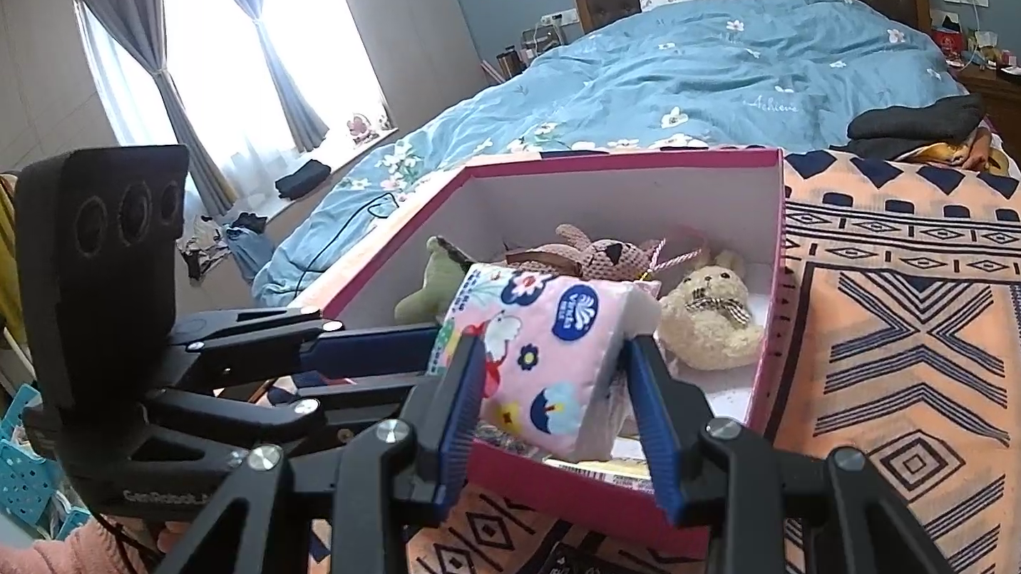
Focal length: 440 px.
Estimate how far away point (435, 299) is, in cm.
30.1
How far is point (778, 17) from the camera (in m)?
1.26
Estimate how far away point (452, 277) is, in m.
0.31
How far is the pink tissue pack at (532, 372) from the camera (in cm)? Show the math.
Actual span: about 4.9 cm
Edge pixels: (512, 433), (566, 276)
Span in the image = sqrt((566 - 512)^2 + (433 - 276)^2) = 166 px
Depth = focal length * actual span / span in the image = 440 * 4.9 / 166 = 13.0 cm
